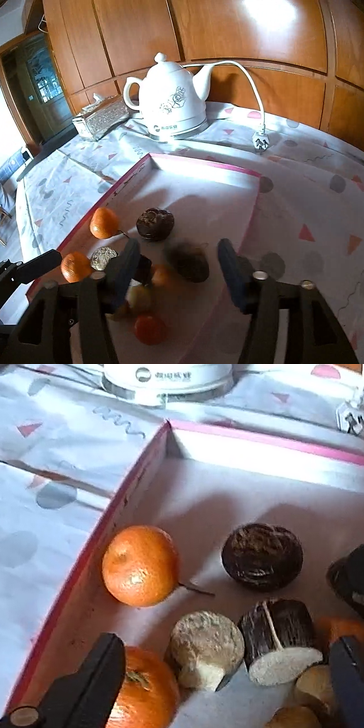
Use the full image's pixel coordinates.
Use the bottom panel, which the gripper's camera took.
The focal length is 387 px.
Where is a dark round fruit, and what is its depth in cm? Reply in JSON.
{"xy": [263, 555], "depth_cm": 20.4}
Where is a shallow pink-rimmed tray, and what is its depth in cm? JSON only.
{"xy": [280, 441], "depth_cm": 28.9}
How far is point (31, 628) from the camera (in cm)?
17.9
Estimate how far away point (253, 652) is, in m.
0.159
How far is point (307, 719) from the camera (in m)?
0.141
